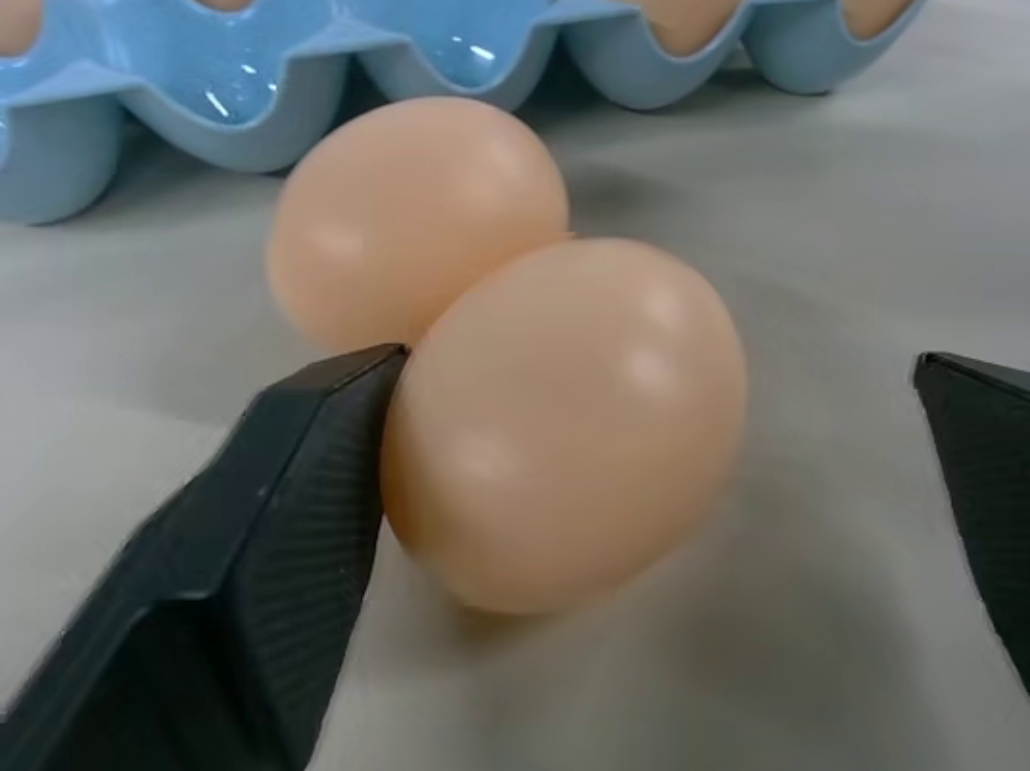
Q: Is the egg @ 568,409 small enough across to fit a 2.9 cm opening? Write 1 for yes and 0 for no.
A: 0
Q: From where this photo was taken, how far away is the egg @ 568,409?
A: 7.8 cm.
